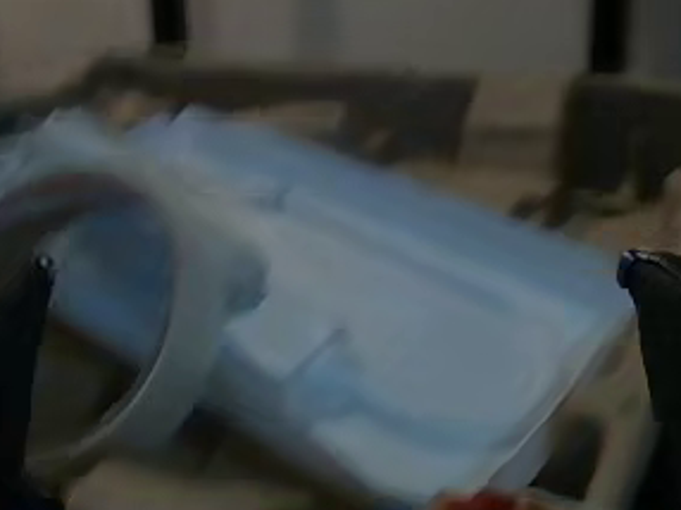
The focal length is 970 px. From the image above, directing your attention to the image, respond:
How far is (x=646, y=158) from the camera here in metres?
0.354

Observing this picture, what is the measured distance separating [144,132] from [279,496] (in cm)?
15.2

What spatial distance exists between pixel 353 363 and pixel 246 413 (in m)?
0.028

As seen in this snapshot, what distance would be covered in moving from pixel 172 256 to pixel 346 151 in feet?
0.556

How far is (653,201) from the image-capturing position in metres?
0.343

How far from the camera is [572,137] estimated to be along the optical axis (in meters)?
0.353

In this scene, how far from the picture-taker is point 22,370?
9.7 cm

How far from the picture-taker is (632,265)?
116mm

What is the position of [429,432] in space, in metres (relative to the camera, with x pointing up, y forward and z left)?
(-0.037, 0.211, -0.018)

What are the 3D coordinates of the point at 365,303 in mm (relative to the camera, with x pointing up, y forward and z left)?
(-12, 252, -6)

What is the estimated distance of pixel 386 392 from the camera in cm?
22.3

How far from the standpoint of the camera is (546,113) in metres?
0.355

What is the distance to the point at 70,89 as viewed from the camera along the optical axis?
0.451 metres

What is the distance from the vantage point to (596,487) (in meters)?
0.198

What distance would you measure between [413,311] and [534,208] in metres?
0.097

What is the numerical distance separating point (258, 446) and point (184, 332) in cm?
3.0

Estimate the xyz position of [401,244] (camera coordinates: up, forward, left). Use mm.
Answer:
(4, 278, -17)
